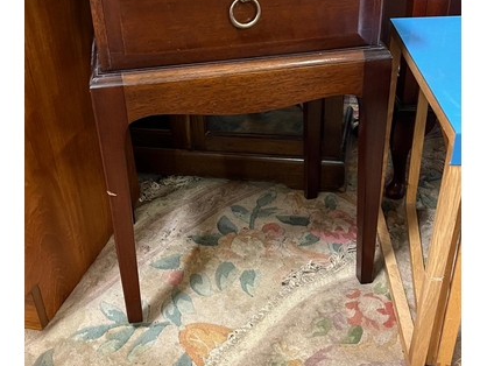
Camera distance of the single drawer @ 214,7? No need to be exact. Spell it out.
One thousand one hundred sixty-five millimetres
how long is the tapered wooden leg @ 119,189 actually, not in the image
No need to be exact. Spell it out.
Three hundred sixty-one millimetres
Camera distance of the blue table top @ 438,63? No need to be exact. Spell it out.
One thousand two hundred sixteen millimetres
